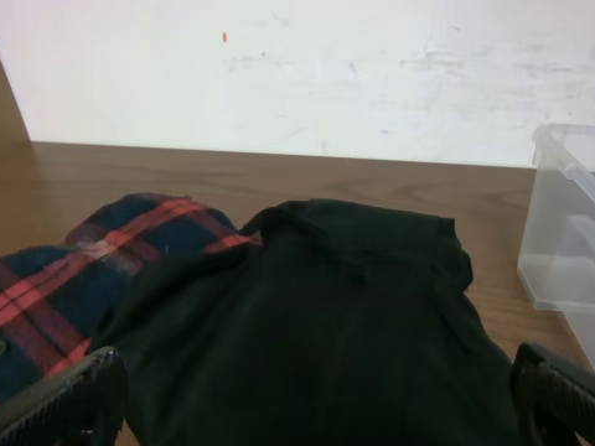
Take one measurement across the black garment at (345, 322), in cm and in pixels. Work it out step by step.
True span ≈ 25.4 cm
Endpoints: (103, 322), (479, 322)
Span in pixels = 479 − 103 = 376 px
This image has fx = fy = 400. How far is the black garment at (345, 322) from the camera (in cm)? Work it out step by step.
Depth = focal length × true span / span in pixels = 400 × 25.4 / 376 = 27.0 cm
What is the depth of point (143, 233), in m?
0.332
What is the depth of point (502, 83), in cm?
52.6
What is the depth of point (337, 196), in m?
0.510
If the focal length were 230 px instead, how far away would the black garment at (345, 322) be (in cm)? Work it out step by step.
Depth = focal length × true span / span in pixels = 230 × 25.4 / 376 = 15.5 cm
